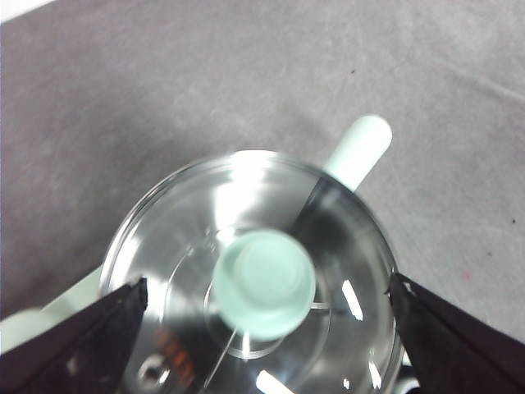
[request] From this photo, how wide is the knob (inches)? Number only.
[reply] 1.9
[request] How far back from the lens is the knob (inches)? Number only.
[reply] 6.1
